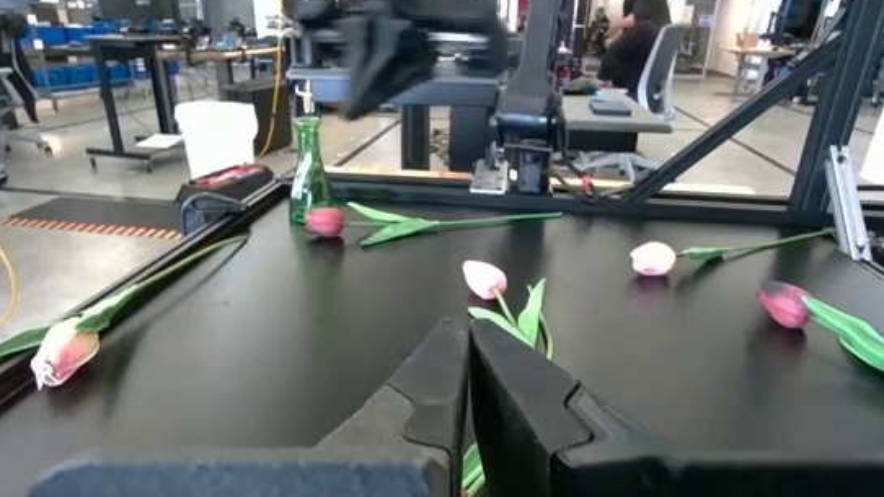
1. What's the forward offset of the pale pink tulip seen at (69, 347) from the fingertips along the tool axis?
Roughly 229 mm
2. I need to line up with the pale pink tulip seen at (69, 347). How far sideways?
262 mm left
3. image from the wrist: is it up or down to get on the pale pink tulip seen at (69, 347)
Down
